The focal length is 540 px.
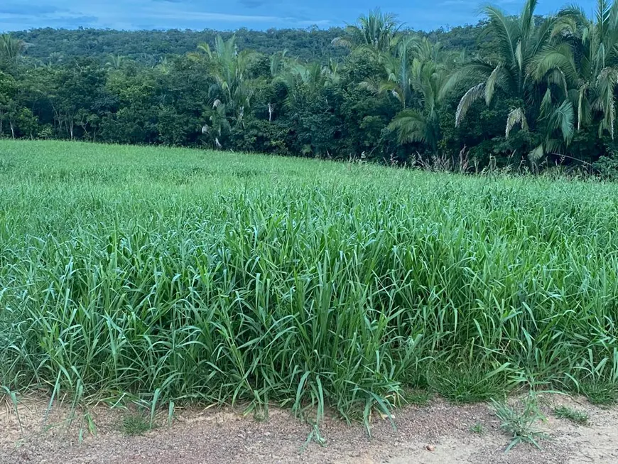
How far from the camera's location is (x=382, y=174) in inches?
430

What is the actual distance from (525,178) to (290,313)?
7891 mm

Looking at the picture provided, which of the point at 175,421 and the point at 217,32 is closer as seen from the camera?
the point at 175,421

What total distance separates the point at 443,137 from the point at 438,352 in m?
18.5

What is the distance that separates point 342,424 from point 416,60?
2113 centimetres

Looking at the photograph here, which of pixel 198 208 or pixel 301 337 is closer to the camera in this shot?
pixel 301 337

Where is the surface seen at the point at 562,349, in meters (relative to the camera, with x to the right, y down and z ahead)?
(1.52, 0.71, 3.25)

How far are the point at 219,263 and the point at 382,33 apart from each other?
31535 millimetres

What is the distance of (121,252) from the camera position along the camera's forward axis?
3.63 metres

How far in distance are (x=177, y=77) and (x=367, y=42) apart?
11133mm

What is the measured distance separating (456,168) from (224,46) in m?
18.8

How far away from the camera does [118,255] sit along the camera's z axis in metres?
3.65

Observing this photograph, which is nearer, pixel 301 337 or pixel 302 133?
pixel 301 337

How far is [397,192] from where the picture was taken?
678 cm

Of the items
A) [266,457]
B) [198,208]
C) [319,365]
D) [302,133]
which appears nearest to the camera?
[266,457]

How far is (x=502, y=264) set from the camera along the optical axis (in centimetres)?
366

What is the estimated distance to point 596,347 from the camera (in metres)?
3.35

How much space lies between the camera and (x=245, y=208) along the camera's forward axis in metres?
5.19

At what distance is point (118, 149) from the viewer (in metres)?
23.9

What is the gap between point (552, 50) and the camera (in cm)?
1639

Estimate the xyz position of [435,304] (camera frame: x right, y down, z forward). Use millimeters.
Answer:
(828, 473, 3539)

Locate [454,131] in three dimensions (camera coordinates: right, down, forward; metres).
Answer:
(5.34, -3.66, 19.81)

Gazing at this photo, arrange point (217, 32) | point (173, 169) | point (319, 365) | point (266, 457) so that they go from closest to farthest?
point (266, 457)
point (319, 365)
point (173, 169)
point (217, 32)
